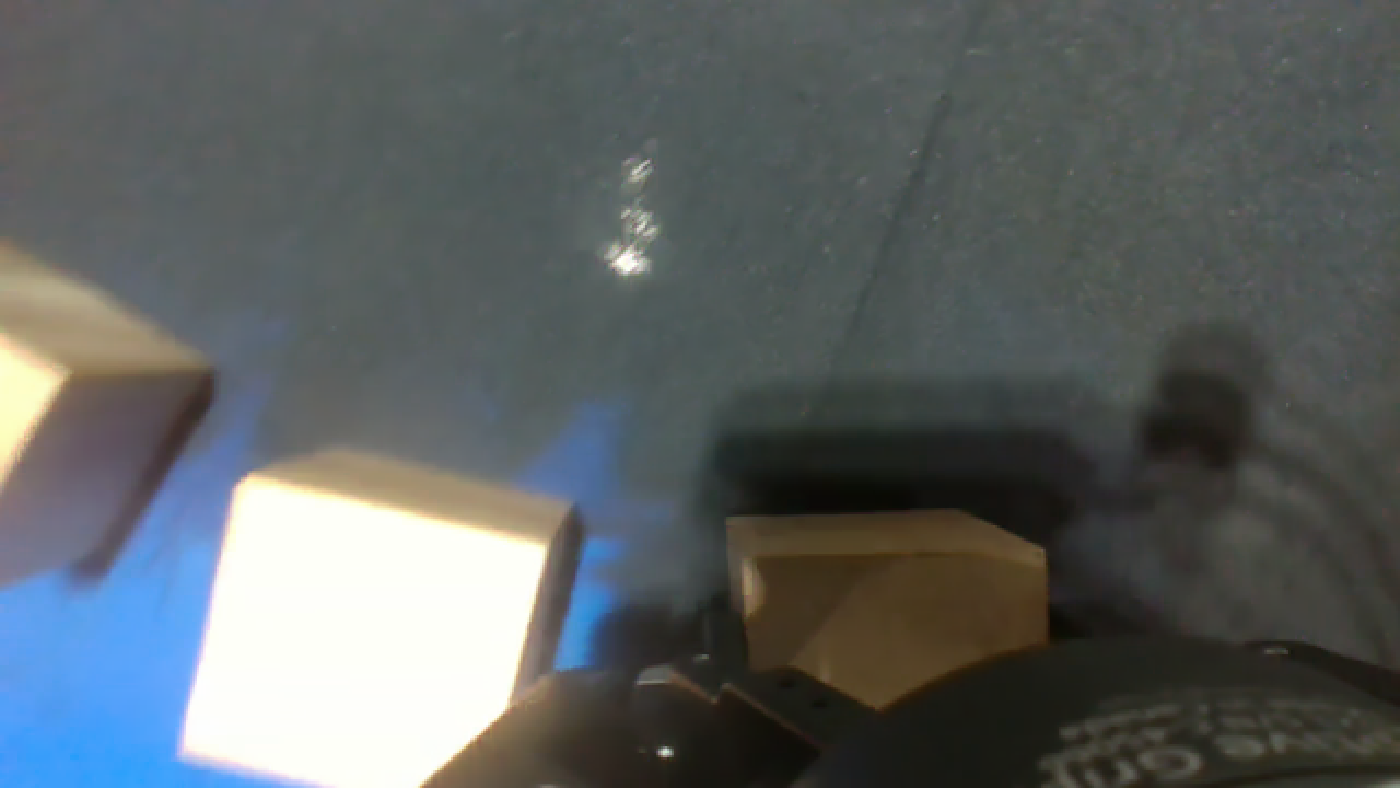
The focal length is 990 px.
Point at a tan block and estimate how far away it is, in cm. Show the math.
Position in the image: (887, 598)
Endpoints: (745, 614), (1046, 603)
Apparent span = √((1046 − 745)² + (614 − 603)²) = 301 px
Physical span ≈ 5.5 cm
Depth = focal length × physical span ÷ apparent span = 990 × 5.5 ÷ 301 = 18.1 cm
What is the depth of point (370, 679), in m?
0.199
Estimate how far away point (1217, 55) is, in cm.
25.2
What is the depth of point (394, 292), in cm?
24.7
